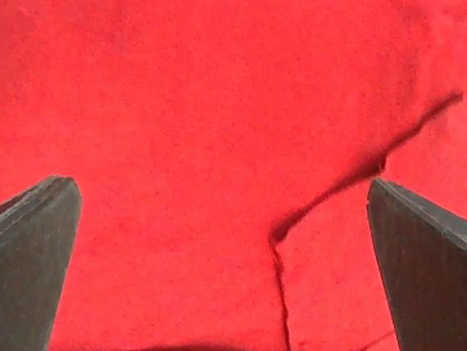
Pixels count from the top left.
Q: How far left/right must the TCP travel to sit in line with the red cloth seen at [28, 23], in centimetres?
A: 9.2 to the left
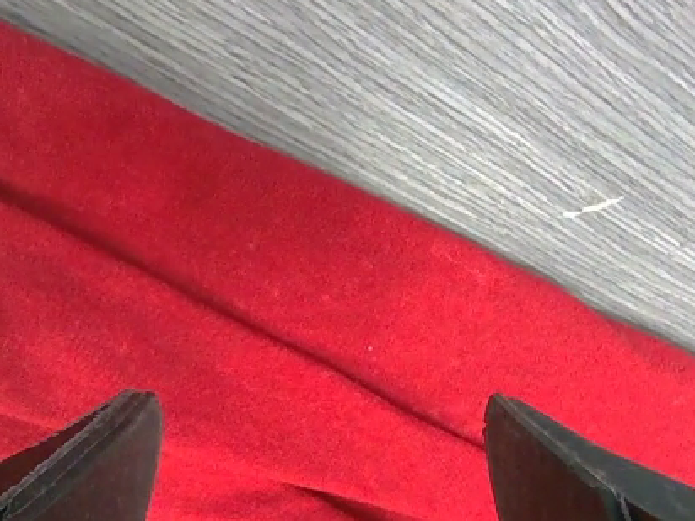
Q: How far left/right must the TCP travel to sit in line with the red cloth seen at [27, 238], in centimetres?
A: 7.4 to the left
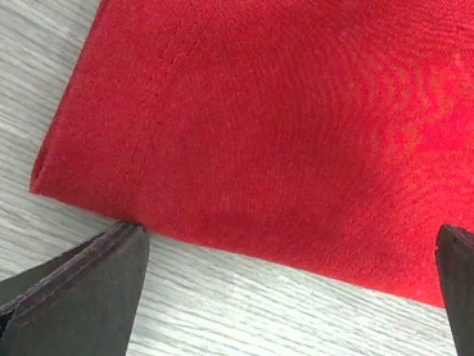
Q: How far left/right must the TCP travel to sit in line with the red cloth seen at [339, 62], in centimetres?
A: 1.6 to the right
